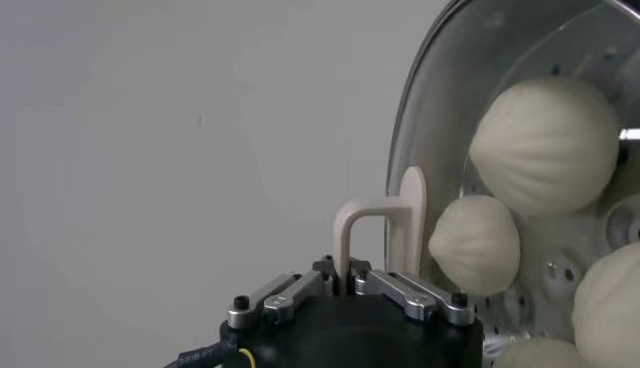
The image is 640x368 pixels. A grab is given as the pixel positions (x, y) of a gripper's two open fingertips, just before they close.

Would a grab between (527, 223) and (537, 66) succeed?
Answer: Yes

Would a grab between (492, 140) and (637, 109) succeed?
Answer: Yes

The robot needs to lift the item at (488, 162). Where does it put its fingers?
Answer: [[526, 222], [552, 61]]

